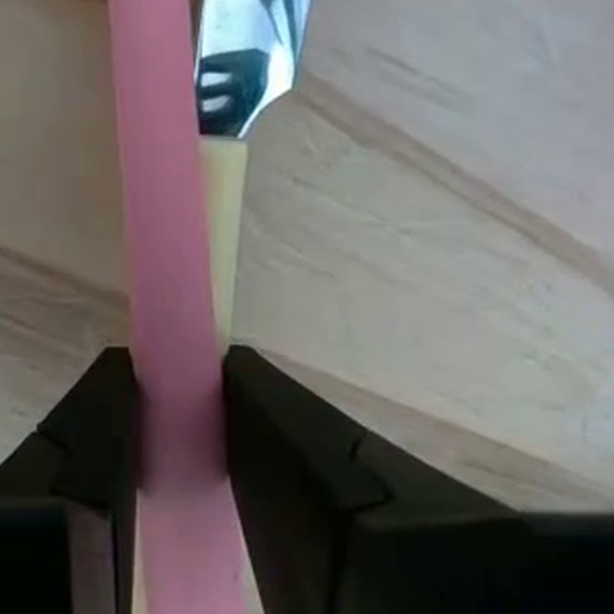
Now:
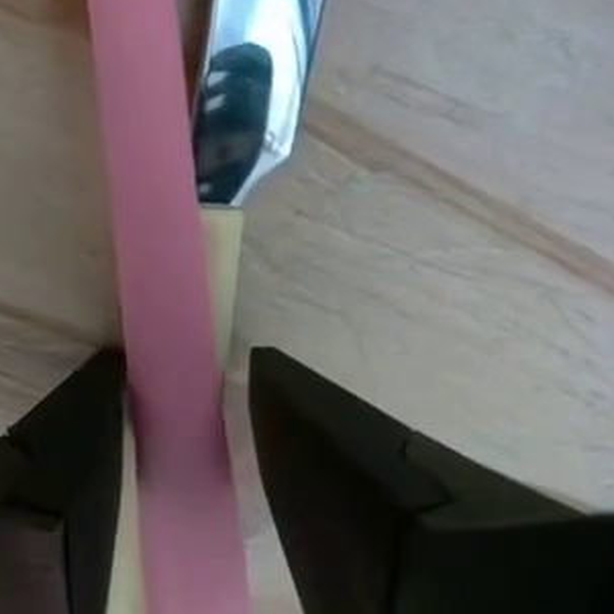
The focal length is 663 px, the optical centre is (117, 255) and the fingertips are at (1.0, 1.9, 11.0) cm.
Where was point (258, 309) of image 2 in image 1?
[254, 270]
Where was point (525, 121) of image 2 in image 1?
[501, 103]
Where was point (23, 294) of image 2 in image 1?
[46, 250]
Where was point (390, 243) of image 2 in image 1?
[377, 213]
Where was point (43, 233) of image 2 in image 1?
[66, 193]
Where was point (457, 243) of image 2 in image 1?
[437, 216]
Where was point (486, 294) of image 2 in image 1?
[461, 263]
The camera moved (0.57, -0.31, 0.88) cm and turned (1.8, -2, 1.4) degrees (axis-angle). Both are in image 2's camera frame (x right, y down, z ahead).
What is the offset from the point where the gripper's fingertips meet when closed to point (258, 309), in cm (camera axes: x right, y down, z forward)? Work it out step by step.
Match in image 1: (254, 270)
Lens distortion: small
With the camera's turn undone = (254, 270) rotated by (-1.8, 2, -1.4) degrees = (279, 287)
Parallax in y = 287 − 309 = -22 px
Pixels from centre = 287 − 255 = 32 px
Depth = (focal length × move down − pixels from centre × move ahead) / parallax = (663 × (-0.31) − 32 × 0.88) / (-22) = (-205.53 − 28.16) / (-22) = -233.69 / (-22) = 10.6 cm
Right of the camera = (x − centre x) × depth / focal length = (258 − 117) × 10.6 / 663 = 2.3 cm
Down from the camera = (y − centre y) × depth / focal length = (309 − 255) × 10.6 / 663 = 0.9 cm
Offset = (right, down, depth) − fingertips = (2.3, 0.9, 10.6) − (1.0, 1.9, 11.0) = (1.3, -1.0, -0.4) cm
Between the fingers? maybe
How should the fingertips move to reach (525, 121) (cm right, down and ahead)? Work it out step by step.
Match in image 1: (501, 103)
Lens distortion: small
With the camera's turn undone = (501, 103) rotated by (-1.8, 2, -1.4) degrees = (526, 112)
Parallax in y = 112 − 121 = -9 px, too small to triangulate
Depth ≈ 9.8 cm
Right of the camera = (x − centre x) × depth / focal length = (525 − 117) × 9.8 / 663 = 6.0 cm
Down from the camera = (y − centre y) × depth / focal length = (121 − 255) × 9.8 / 663 = -2.0 cm
Offset = (right, down, depth) − fingertips = (6.0, -2.0, 9.8) − (1.0, 1.9, 11.0) = (5.0, -3.9, -1.2) cm
Between the fingers? no
